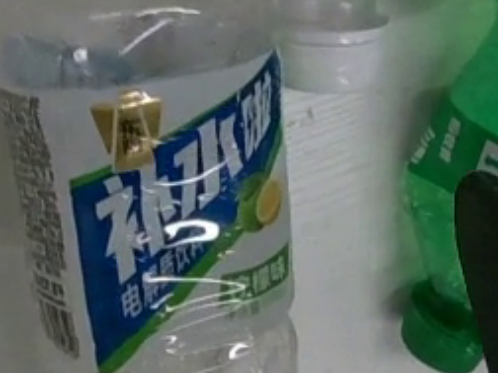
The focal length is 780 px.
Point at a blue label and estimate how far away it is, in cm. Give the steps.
Position in the image: (155, 223)
Endpoints: (86, 284), (279, 81)
Apparent size = sqrt((279 - 86)^2 + (284 - 81)^2) = 280 px
Physical size ≈ 6.3 cm
Depth = focal length * physical size / apparent size = 780 * 6.3 / 280 = 17.6 cm
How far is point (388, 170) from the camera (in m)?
0.262
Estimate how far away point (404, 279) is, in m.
0.279
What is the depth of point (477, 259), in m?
0.137
